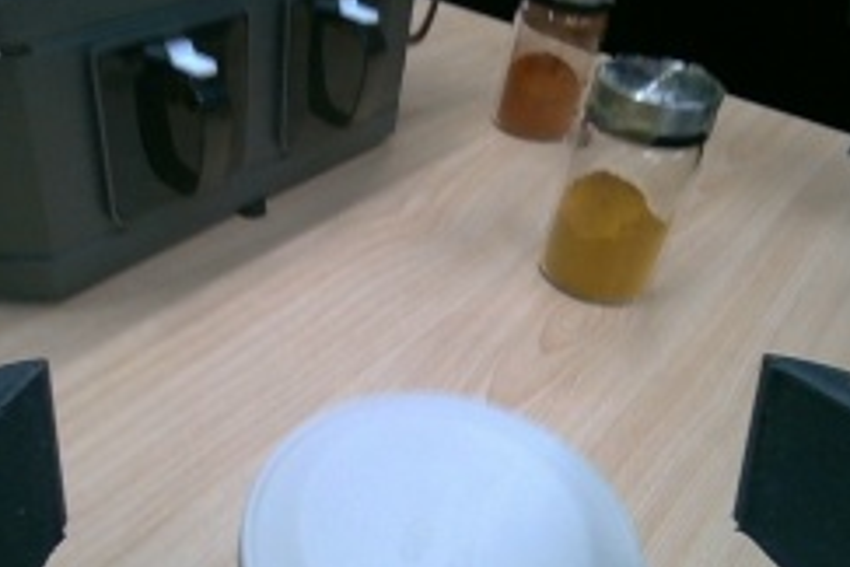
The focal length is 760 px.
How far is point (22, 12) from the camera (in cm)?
27.5
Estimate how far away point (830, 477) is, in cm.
8.3
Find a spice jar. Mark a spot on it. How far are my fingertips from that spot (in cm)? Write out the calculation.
Where the fingertips would meet: pixel (383, 394), depth ≈ 11.4 cm
Spice jar: pixel (655, 99), depth ≈ 33.2 cm
Ahead = object depth − fingertip depth = 33.2 − 11.4 = 21.8 cm
Right of the fingertips ≈ 13.9 cm
Down from the fingertips ≈ -11.5 cm
Total distance = √(ahead² + right² + down²) = √(21.8² + 13.9² + (-11.5)²) = 28.3 cm
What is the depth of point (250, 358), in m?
0.346
